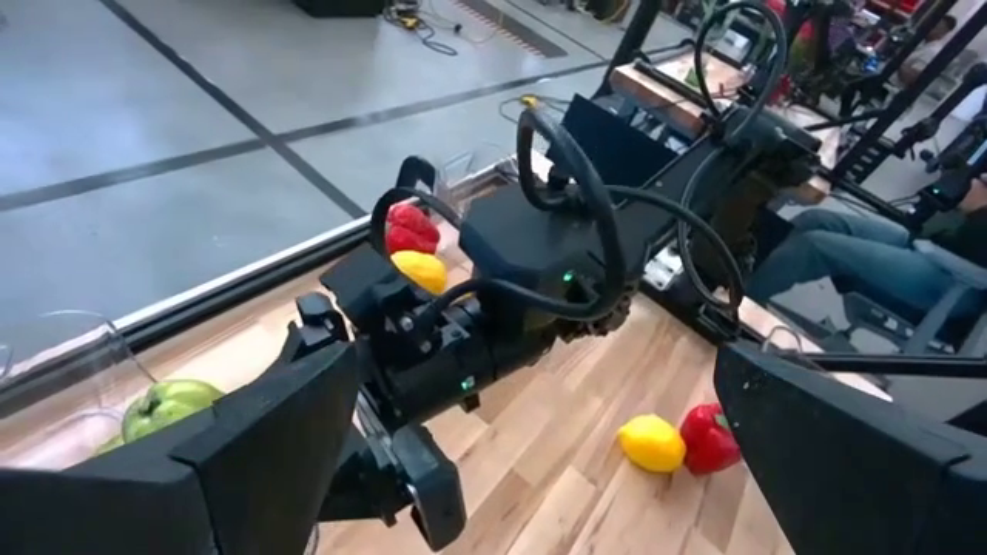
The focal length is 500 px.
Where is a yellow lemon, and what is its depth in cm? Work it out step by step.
Position in the image: (653, 444)
Edge pixels: (630, 421), (677, 468)
Apparent size = √((677 - 630)² + (468 - 421)²) = 66 px
True size ≈ 6.8 cm
Depth = focal length × true size / apparent size = 500 × 6.8 / 66 = 51.5 cm
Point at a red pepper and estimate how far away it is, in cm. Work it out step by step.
Position in the image: (711, 446)
Edge pixels: (691, 409), (718, 471)
Apparent size = √((718 - 691)² + (471 - 409)²) = 68 px
True size ≈ 7.1 cm
Depth = focal length × true size / apparent size = 500 × 7.1 / 68 = 52.2 cm
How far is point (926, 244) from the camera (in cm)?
171.4
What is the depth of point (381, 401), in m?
0.26
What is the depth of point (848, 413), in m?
0.07
